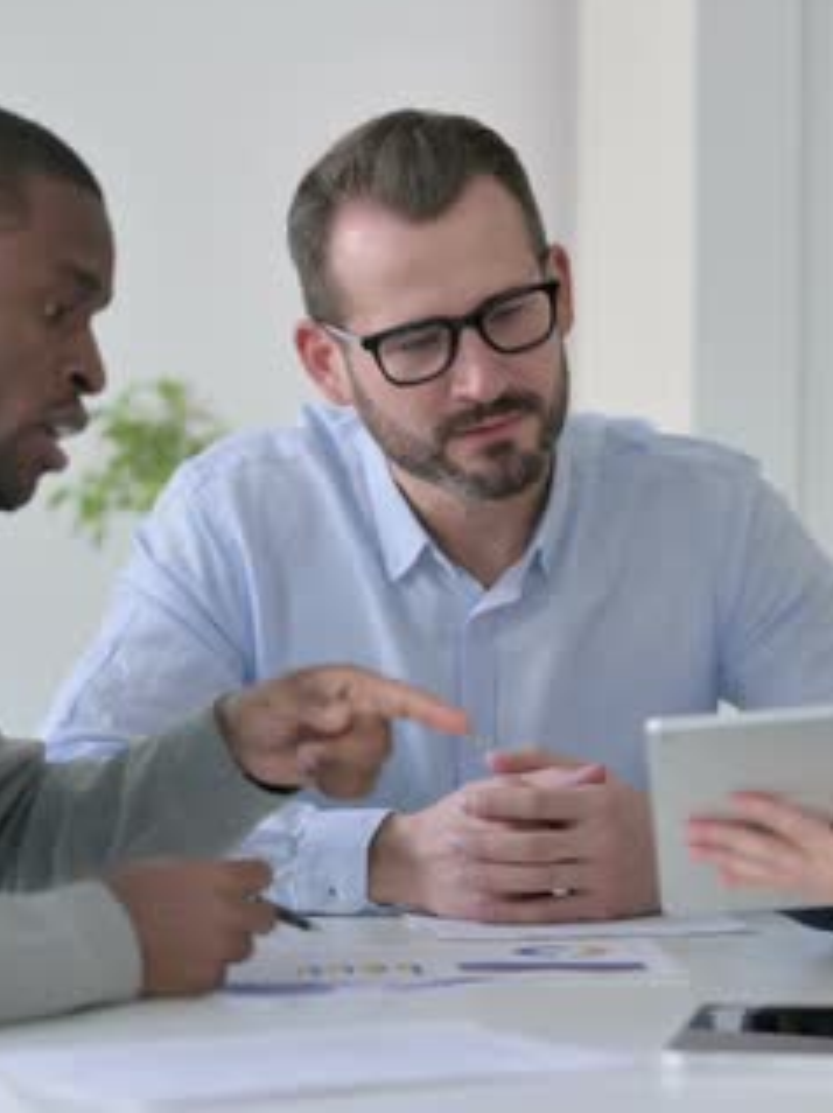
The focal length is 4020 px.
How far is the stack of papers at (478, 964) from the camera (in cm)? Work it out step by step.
Endpoints: (234, 967), (676, 967)
Physical size ≈ 20.8 cm
Size in pixels = 676 - 234 = 442 px
Depth = focal length * physical size / size in pixels = 4020 * 20.8 / 442 = 189.2 cm
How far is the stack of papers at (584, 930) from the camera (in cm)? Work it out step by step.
Endpoints: (416, 930), (759, 926)
Physical size ≈ 17.2 cm
Size in pixels = sqrt((759 - 416)^2 + (930 - 926)^2) = 343 px
Depth = focal length * physical size / size in pixels = 4020 * 17.2 / 343 = 201.6 cm
